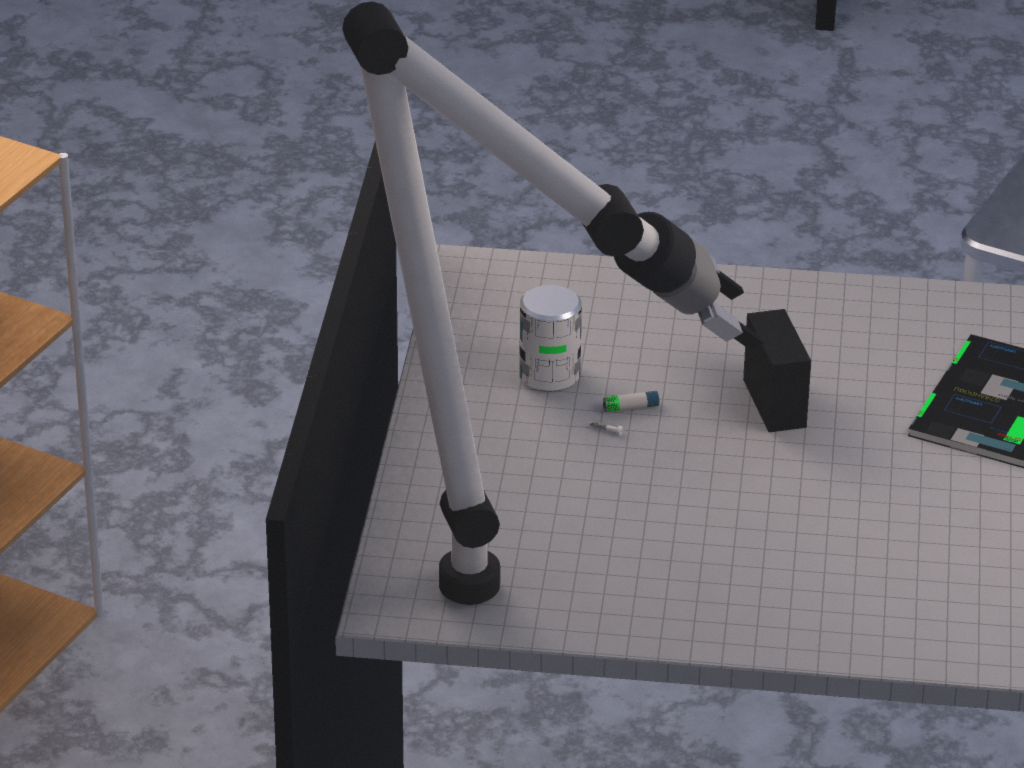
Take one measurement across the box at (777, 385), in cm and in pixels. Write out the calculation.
Physical span ≈ 14.6 cm
Edge pixels: (777, 310), (777, 431)
Span in the image = 431 − 310 = 121 px
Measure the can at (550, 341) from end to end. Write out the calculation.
Physical span ≈ 12.7 cm
Edge pixels: (550, 285), (550, 391)
Span in the image = 391 − 285 = 106 px
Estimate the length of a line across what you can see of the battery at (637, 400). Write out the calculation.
Physical span ≈ 6.7 cm
Edge pixels: (603, 404), (658, 398)
Span in the image = √((658 − 603)² + (404 − 398)²) = 55 px
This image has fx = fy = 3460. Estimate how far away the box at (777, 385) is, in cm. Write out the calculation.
Distance from the camera = focal length × physical span ÷ span in the image = 3460 × 14.6 ÷ 121 = 417.5 cm
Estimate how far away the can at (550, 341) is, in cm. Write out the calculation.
Distance from the camera = focal length × physical span ÷ span in the image = 3460 × 12.7 ÷ 106 = 414.5 cm
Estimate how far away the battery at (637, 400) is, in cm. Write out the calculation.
Distance from the camera = focal length × physical span ÷ span in the image = 3460 × 6.7 ÷ 55 = 421.5 cm
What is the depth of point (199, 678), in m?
5.108
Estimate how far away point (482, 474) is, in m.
4.012
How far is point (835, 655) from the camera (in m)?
3.750
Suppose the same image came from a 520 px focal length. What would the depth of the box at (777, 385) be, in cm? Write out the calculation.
Distance from the camera = focal length × physical span ÷ span in the image = 520 × 14.6 ÷ 121 = 62.7 cm
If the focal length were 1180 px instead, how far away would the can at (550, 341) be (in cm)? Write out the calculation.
Distance from the camera = focal length × physical span ÷ span in the image = 1180 × 12.7 ÷ 106 = 141.4 cm
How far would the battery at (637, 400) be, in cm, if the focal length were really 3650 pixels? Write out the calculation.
Distance from the camera = focal length × physical span ÷ span in the image = 3650 × 6.7 ÷ 55 = 444.6 cm
